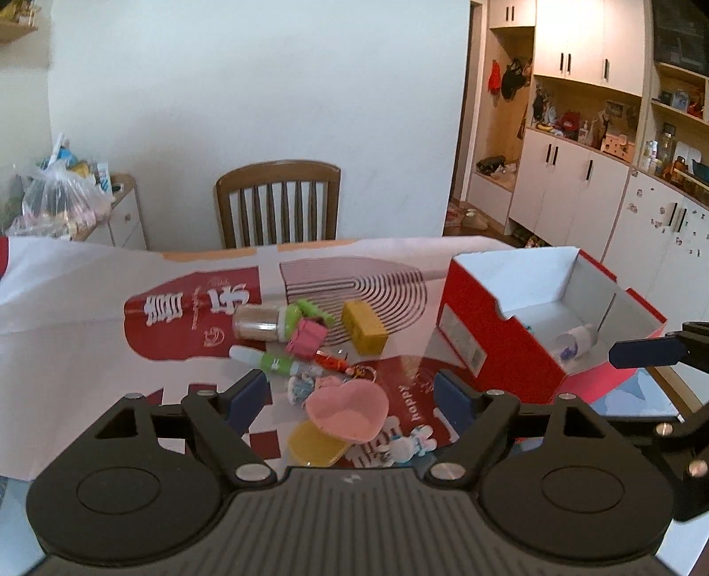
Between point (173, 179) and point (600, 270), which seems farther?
point (173, 179)

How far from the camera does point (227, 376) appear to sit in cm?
34.9

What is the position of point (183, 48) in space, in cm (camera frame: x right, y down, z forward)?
(-56.1, -82.9, 77.1)

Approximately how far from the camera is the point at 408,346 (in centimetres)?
41.1

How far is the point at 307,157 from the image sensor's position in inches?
44.69

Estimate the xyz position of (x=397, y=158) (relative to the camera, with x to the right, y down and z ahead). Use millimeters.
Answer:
(183, -544, 1234)

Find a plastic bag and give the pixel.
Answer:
[57,204]

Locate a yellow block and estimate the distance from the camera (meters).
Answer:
(365, 327), 0.387 meters

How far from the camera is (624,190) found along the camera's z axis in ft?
4.642

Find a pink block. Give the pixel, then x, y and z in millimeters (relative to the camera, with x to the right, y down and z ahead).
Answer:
(305, 337), at (-51, 47, 371)

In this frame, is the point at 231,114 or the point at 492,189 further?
the point at 492,189

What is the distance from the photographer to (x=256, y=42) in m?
0.843

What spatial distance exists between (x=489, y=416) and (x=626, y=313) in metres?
0.478

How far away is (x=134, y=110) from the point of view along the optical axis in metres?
0.833

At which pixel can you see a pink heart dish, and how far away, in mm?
[348,411], 287 mm

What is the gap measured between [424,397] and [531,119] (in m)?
2.629

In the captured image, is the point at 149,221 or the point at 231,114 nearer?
the point at 231,114

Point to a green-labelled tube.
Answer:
(266, 361)

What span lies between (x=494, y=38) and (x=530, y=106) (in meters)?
0.873

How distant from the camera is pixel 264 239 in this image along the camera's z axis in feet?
4.067

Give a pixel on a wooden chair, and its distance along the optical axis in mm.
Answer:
(279,204), 1200 mm

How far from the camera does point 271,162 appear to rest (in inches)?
42.39

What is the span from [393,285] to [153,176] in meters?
1.002
